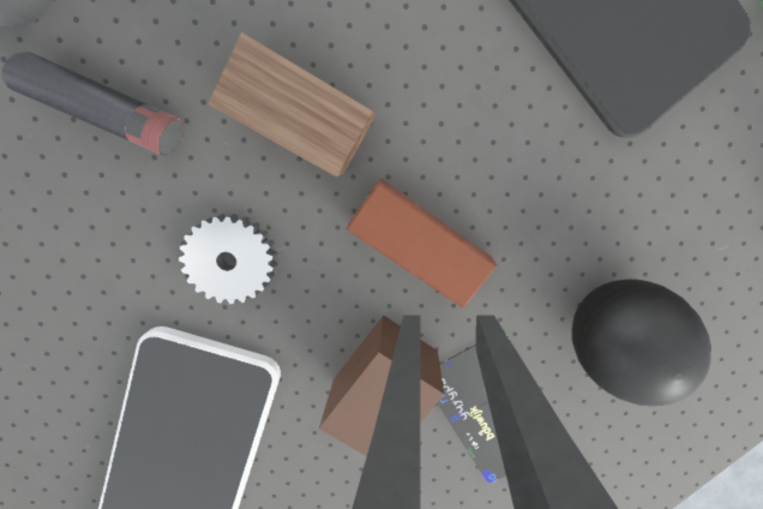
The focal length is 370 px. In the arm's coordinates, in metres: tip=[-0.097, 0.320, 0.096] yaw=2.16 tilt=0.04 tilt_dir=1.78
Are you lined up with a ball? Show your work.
Ball: at (641, 342)
Where the gripper would land: (438, 286)
Offset right in the picture ≈ 0.081 m
Offset up in the picture ≈ -0.012 m
Picture right, in the arm's axes = (cos(yaw), sin(yaw)) = (cos(2.16), sin(2.16)) = (-0.556, 0.831)
Picture up, in the arm's axes = (-sin(yaw), cos(yaw)) = (-0.831, -0.556)
Move = offset right × picture right + offset up × picture up = 0.081 × (-0.556, 0.831) + (-0.012) × (-0.831, -0.556) = (-0.035, 0.074) m
New position = tip + move = (-0.097, 0.320) + (-0.035, 0.074) = (-0.132, 0.394) m
Length of the move = √((-0.035)² + 0.074²) = 0.082 m
Lined up (within 0.02 m)? 0.082 ≥ 0.02, so no
